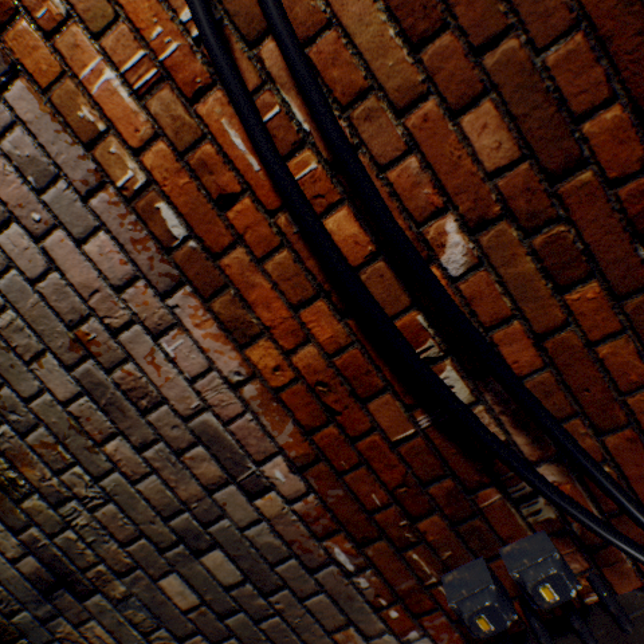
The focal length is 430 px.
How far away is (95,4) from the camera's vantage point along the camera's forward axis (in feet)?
3.20

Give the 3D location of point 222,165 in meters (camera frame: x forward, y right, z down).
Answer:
(1.04, -0.24, -0.38)

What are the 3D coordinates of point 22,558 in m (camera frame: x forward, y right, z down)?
(1.41, -1.00, 0.79)

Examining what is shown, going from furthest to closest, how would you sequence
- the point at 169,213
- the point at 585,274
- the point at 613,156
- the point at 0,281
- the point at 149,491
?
the point at 149,491
the point at 0,281
the point at 169,213
the point at 585,274
the point at 613,156

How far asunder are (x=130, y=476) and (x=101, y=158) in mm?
913

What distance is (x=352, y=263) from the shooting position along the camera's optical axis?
107 cm

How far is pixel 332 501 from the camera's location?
4.18 ft

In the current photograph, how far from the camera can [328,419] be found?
120cm

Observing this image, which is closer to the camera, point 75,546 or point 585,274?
point 585,274

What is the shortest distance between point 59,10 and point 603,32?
45.7 inches

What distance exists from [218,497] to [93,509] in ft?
1.35

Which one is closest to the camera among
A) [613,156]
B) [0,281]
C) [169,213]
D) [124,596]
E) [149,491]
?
[613,156]

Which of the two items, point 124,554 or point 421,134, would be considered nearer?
point 421,134

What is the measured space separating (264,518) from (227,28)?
4.27 feet

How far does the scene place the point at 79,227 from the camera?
112 cm

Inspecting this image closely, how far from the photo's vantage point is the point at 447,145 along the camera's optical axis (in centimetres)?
96

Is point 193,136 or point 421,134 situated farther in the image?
point 193,136

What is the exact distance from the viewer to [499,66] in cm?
89

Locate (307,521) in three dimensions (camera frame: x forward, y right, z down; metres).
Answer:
(1.30, -0.04, 0.60)

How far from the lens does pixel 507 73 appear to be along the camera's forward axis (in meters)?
0.89

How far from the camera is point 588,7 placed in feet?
2.67

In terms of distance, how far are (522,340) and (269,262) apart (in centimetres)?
66

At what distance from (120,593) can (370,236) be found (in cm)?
142
